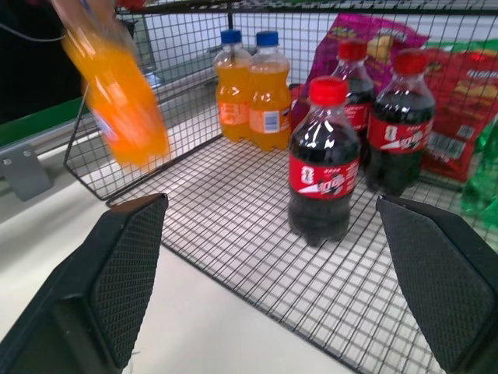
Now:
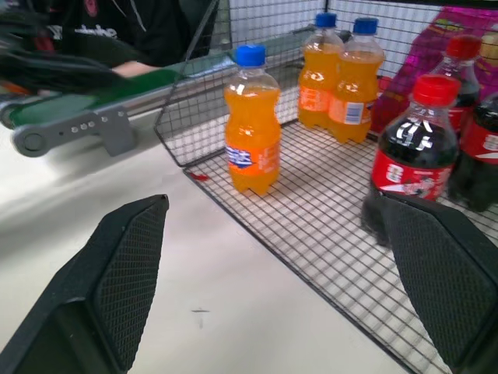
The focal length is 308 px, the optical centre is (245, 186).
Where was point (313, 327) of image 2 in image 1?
[252, 344]
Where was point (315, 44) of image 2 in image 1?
[225, 59]
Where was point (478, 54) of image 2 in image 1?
[365, 55]
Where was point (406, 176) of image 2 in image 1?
[318, 176]
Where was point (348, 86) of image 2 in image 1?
[262, 97]
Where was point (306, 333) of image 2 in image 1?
[244, 353]
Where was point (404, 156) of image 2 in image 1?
[311, 157]
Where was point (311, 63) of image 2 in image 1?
[224, 78]
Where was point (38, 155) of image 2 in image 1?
out of view
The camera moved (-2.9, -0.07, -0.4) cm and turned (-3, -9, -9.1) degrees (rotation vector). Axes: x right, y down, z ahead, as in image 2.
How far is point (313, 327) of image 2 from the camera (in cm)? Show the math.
Same point in image 1: (252, 344)
Lens distortion: small
Corrected for the turn = (252, 344) rotated by (3, 9, 9.1) degrees = (276, 329)
Disparity in x = 276 - 313 = -37 px
Pixels from centre = 276 - 245 = 31 px
Depth = (focal length * move right - pixels from centre * move ahead) / disparity = (308 * (-2.9) - 31 * (-0.4)) / (-37) = (-893.2 - (-12.4)) / (-37) = -880.8 / (-37) = 23.8 cm
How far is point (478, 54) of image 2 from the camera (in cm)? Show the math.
Same point in image 1: (365, 55)
Lens distortion: small
Corrected for the turn = (365, 55) rotated by (3, 9, 9.1) degrees = (452, 50)
Disparity in x = 452 - 478 = -26 px
Pixels from centre = 452 - 245 = 207 px
Depth = (focal length * move right - pixels from centre * move ahead) / disparity = (308 * (-2.9) - 207 * (-0.4)) / (-26) = (-893.2 - (-82.8)) / (-26) = -810.4 / (-26) = 31.2 cm
